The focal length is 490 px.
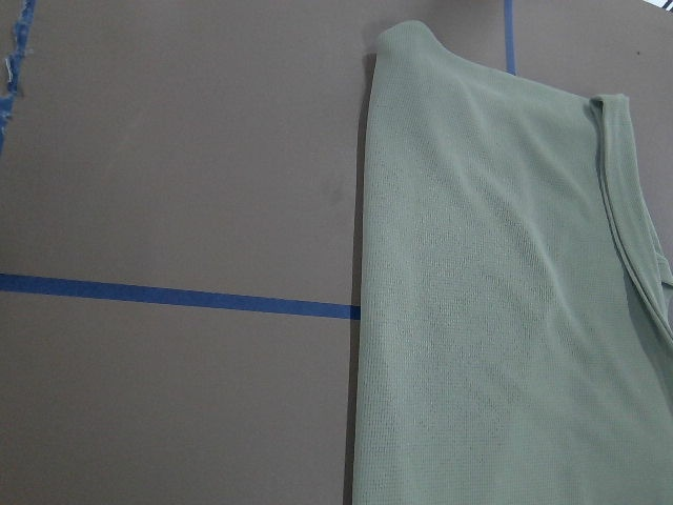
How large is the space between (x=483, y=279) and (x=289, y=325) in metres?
0.17

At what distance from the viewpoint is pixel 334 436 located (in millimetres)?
330

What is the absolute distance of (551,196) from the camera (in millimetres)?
451

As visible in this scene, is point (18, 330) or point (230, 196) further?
point (230, 196)

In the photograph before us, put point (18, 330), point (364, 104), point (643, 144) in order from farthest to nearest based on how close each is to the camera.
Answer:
point (643, 144), point (364, 104), point (18, 330)

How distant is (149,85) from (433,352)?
0.916ft

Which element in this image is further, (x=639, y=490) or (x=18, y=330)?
(x=639, y=490)

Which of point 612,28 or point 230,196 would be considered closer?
point 230,196

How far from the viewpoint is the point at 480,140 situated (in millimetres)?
434

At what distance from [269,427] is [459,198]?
23.6cm

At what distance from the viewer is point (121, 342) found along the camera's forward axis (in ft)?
0.97

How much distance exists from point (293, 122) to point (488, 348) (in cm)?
23.2

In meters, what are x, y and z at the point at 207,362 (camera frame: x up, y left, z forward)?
(-0.068, 0.082, 0.311)

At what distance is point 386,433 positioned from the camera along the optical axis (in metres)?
0.34

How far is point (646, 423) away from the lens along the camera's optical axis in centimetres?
42.8

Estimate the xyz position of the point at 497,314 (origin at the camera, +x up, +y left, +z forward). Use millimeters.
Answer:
(-48, -131, 399)

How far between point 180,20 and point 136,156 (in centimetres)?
11.2

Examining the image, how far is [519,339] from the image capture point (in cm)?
40.0

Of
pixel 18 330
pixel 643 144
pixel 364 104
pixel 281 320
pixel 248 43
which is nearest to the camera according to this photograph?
pixel 18 330

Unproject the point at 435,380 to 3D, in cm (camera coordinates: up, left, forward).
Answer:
(-9.3, -7.3, 36.3)

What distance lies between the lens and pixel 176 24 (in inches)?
13.95

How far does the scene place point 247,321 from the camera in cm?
32.5

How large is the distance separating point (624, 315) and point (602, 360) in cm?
5.4
